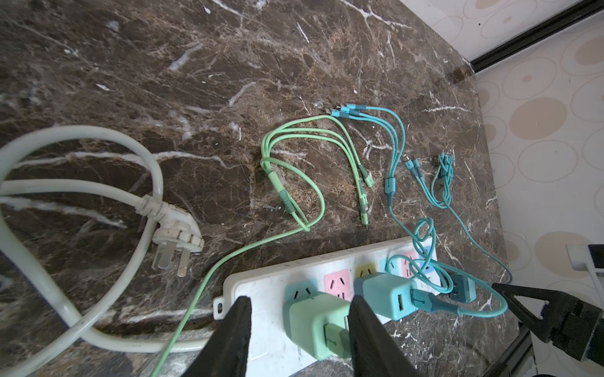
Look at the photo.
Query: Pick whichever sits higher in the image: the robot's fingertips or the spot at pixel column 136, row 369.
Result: the robot's fingertips
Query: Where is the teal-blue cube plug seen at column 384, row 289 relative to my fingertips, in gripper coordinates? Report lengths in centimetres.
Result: right 7.6 centimetres, down 7.3 centimetres and forward 6.7 centimetres
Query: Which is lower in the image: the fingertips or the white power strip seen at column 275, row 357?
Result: the white power strip seen at column 275, row 357
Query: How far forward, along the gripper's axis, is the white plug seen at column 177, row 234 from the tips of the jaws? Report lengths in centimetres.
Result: approx. 5.1 centimetres
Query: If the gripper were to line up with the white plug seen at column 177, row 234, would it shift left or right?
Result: left
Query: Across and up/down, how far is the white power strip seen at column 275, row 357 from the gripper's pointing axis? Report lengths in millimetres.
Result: left 19 millimetres and down 98 millimetres
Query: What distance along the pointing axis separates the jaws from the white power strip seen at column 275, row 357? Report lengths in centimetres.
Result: approx. 2.9 centimetres
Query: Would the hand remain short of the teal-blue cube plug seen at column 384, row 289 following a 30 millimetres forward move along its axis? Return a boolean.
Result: true
